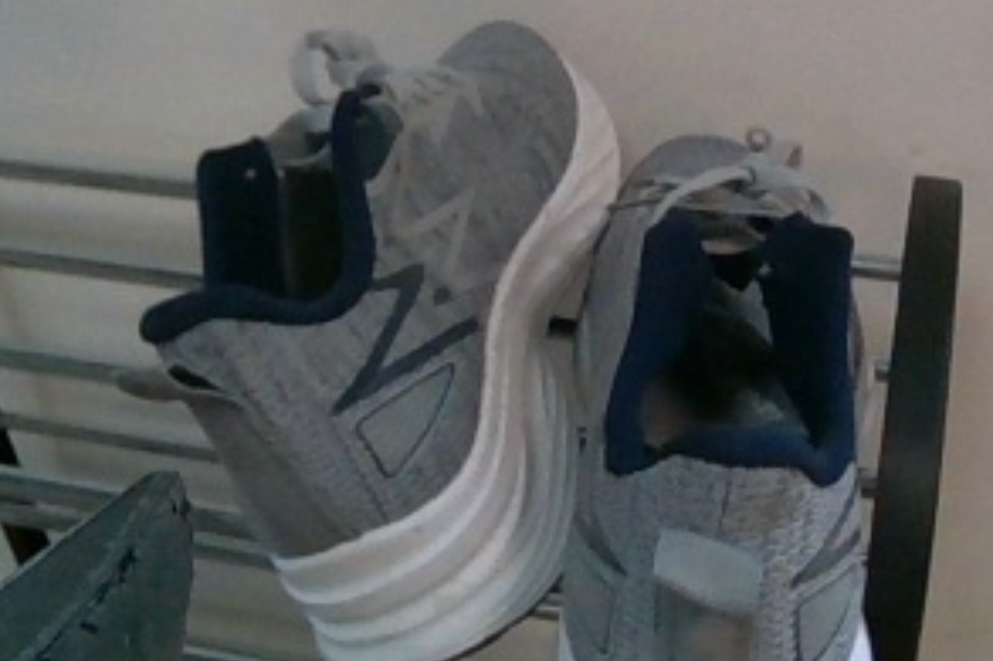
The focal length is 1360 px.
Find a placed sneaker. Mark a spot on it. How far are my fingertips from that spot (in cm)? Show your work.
Where the fingertips would meet: pixel (747, 519), depth ≈ 10.0 cm
Placed sneaker: pixel (394, 242), depth ≈ 35.7 cm
Ahead = object depth - fingertip depth = 35.7 - 10.0 = 25.7 cm
Right of the fingertips ≈ -7.3 cm
Down from the fingertips ≈ -1.6 cm
Straight-line distance = √(ahead² + right² + down²) = √(25.7² + (-7.3)² + (-1.6)²) = 26.8 cm
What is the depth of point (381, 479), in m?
0.34
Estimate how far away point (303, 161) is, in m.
0.37
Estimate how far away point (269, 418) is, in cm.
33.2
